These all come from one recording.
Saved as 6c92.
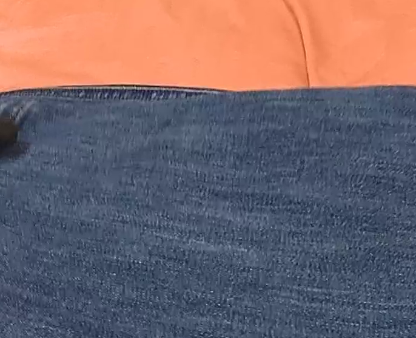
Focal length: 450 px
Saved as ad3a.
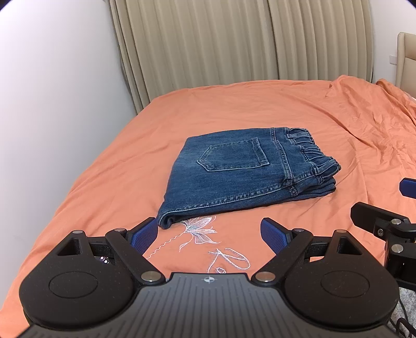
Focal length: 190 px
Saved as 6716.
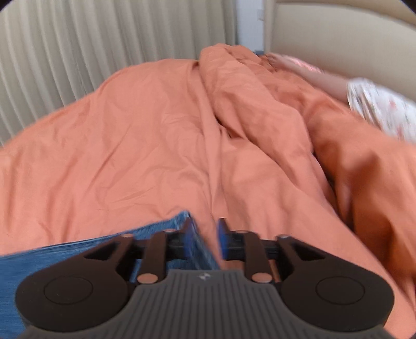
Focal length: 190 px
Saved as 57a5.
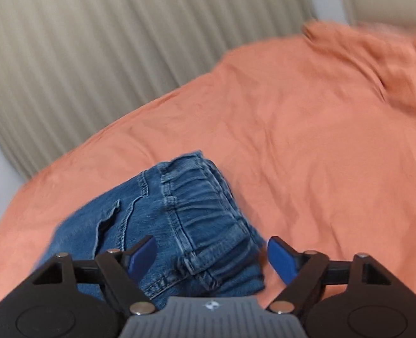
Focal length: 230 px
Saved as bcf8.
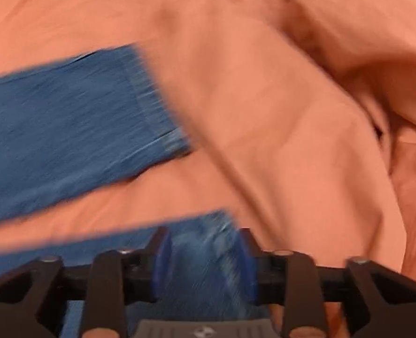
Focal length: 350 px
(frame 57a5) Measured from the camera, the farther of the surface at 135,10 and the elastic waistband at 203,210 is the surface at 135,10.
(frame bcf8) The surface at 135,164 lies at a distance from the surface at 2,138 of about 0.116 m.
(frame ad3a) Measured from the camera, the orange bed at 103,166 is 0.482 m away.
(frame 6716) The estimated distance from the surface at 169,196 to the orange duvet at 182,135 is 0.105 m.
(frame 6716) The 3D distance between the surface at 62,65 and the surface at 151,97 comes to 1.040 m.
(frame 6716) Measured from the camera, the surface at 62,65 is 0.816 m away.
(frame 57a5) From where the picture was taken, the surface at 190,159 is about 0.283 m away.
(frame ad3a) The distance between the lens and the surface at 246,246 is 0.236 m.
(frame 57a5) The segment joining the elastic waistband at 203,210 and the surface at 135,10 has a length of 1.516 m.
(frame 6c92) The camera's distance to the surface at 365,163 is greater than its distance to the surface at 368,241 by 0.027 m.
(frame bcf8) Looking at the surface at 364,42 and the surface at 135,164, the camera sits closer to the surface at 364,42.
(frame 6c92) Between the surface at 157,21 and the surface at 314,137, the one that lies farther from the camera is the surface at 157,21.
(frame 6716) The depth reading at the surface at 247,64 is 0.546 m.
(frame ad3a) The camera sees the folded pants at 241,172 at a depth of 0.305 m.
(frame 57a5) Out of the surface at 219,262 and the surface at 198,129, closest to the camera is the surface at 219,262.
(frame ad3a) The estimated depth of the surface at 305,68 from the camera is 1.389 m.
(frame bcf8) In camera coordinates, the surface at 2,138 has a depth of 0.244 m.
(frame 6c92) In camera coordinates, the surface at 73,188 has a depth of 0.197 m.
